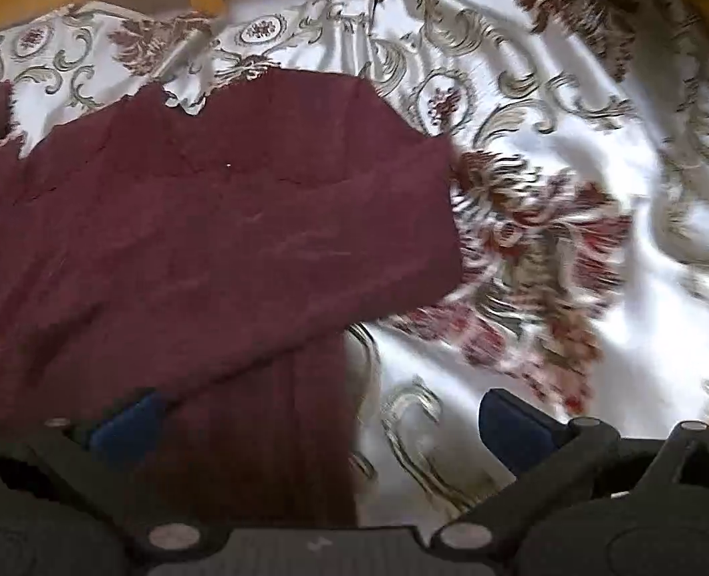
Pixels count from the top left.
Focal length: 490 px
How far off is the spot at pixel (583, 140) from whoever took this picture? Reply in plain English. Depth: 0.321 m.
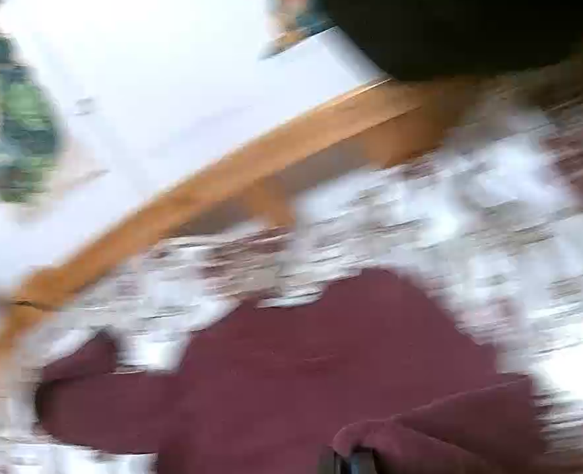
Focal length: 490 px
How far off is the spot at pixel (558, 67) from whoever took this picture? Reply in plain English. Depth: 0.423 m.
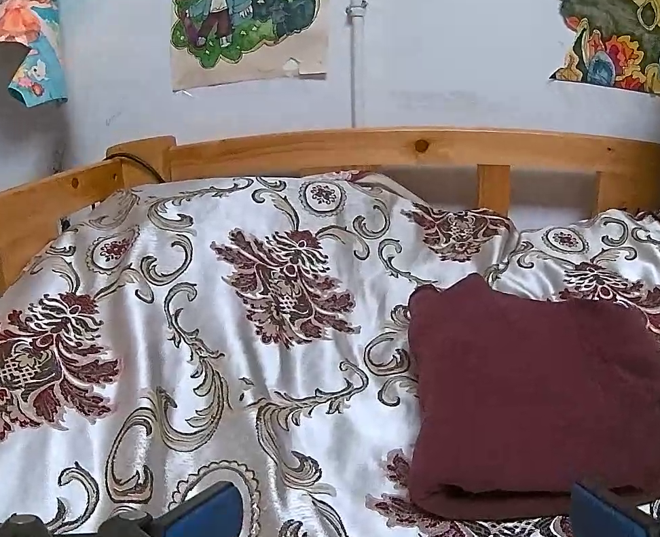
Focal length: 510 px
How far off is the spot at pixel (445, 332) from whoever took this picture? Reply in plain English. Depth: 0.458 m.
